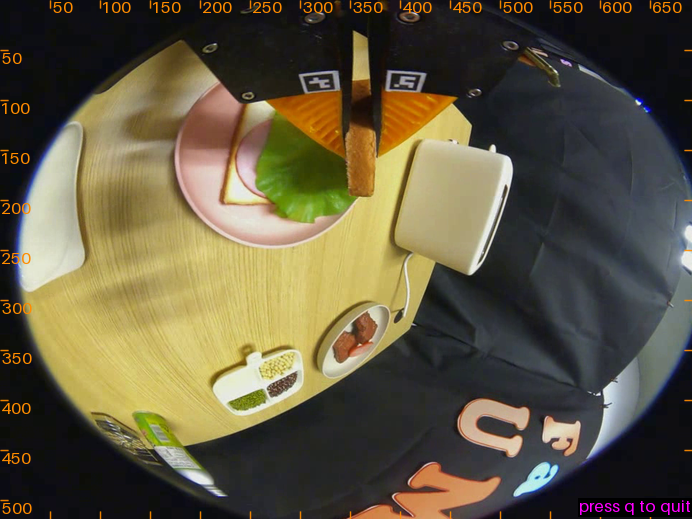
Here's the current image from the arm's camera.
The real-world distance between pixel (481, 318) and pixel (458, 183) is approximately 918 mm.
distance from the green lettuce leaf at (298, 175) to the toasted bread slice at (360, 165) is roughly 90 mm
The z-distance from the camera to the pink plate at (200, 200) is 152 mm.
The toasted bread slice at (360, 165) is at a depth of 128 mm.
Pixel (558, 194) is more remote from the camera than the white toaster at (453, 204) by 335 mm.
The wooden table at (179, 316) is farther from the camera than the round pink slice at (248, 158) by 28 mm.
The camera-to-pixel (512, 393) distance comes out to 650 mm.
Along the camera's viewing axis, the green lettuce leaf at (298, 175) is 198 mm out.
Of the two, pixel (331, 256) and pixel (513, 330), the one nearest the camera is pixel (331, 256).
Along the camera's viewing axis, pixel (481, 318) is 949 mm out.
